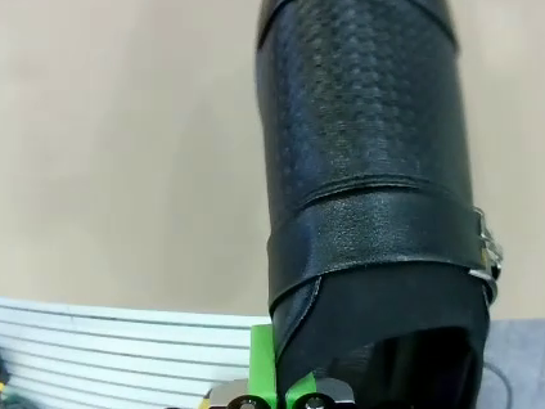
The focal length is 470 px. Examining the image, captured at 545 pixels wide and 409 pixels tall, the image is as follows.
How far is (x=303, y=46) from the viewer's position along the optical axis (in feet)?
0.466

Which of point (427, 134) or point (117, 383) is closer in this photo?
point (427, 134)

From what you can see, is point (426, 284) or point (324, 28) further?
point (324, 28)

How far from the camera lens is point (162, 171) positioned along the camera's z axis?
34.5 cm

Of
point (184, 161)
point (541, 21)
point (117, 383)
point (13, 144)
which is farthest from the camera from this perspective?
point (117, 383)

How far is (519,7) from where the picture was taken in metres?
0.246

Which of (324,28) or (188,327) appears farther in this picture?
(188,327)

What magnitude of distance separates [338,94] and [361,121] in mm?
11

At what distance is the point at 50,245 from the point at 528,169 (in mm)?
401

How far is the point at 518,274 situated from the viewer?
30.7cm

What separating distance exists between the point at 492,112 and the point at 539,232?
3.67 inches

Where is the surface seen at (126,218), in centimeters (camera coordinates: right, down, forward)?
(-11.9, 1.0, 36.7)

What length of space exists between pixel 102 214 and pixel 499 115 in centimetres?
31.2

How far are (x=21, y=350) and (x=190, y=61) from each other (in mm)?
630

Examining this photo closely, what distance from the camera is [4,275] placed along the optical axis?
0.433 m

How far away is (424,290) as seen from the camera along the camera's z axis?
0.108m

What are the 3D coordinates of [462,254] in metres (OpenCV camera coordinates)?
(0.049, 0.012, 0.113)

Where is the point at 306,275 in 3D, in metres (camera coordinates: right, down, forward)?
(0.009, 0.018, 0.116)

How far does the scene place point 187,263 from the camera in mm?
369

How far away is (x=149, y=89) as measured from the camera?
324mm

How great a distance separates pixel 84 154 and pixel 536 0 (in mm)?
349

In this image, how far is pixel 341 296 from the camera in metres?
0.110

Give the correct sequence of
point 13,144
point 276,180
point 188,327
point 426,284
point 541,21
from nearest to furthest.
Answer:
1. point 426,284
2. point 276,180
3. point 541,21
4. point 13,144
5. point 188,327
